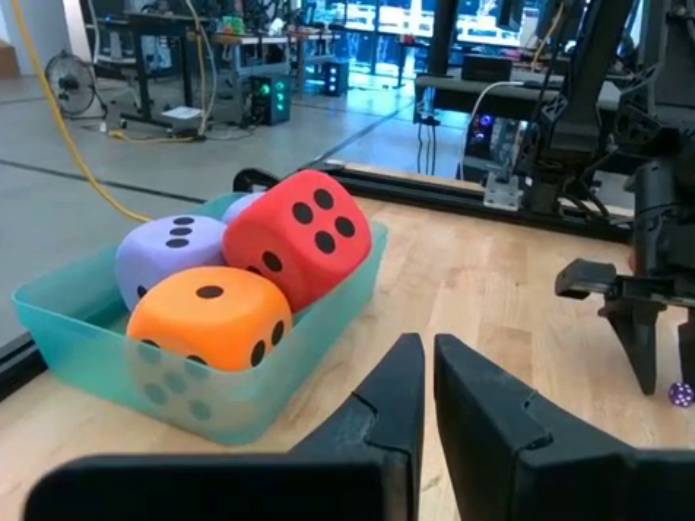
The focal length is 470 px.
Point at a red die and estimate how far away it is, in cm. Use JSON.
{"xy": [297, 240], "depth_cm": 31.4}
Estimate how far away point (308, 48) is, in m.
5.18
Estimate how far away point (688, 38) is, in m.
0.42
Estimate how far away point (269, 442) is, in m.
0.30
